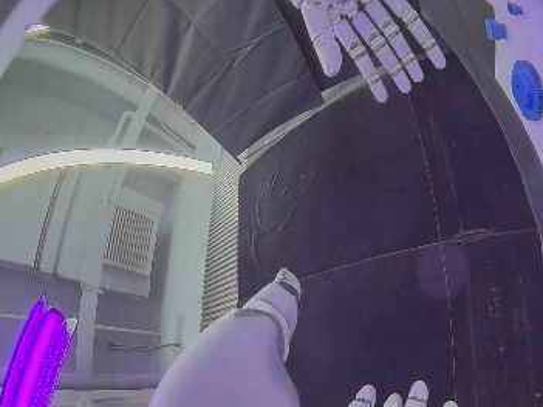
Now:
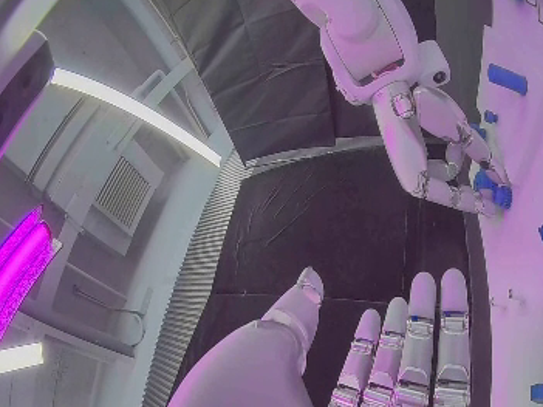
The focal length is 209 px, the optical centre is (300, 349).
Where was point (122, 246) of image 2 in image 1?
[144, 288]
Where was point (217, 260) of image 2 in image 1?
[236, 265]
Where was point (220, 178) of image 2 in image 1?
[217, 184]
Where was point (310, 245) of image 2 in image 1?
[327, 213]
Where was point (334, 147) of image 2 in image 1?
[323, 103]
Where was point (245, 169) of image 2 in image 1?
[239, 164]
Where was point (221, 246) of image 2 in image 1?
[237, 249]
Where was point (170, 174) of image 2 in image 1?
[169, 201]
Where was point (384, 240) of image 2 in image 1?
[405, 179]
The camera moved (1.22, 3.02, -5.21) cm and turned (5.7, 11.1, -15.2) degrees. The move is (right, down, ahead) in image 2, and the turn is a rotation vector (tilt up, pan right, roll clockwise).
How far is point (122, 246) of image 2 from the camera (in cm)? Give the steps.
Match in image 1: (144, 288)
Lens distortion: too large to triangulate
Estimated depth ≈ 145.1 cm
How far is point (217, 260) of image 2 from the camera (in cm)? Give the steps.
Match in image 1: (236, 265)
Lens distortion: too large to triangulate
Estimated depth ≈ 114.7 cm
